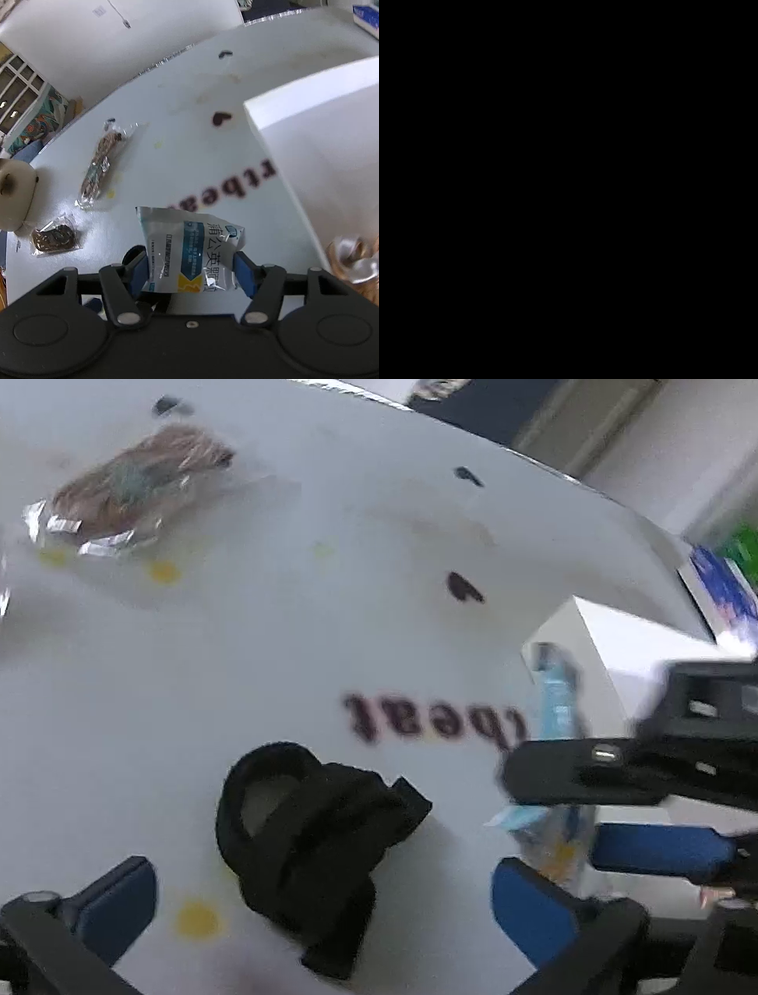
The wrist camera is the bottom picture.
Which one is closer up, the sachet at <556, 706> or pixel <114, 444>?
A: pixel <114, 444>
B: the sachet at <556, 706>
B

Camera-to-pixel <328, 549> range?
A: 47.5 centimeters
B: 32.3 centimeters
B

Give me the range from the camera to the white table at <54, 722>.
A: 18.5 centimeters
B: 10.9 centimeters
A

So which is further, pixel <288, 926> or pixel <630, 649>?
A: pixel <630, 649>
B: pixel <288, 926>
A

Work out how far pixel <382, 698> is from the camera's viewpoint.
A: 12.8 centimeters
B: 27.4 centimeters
B

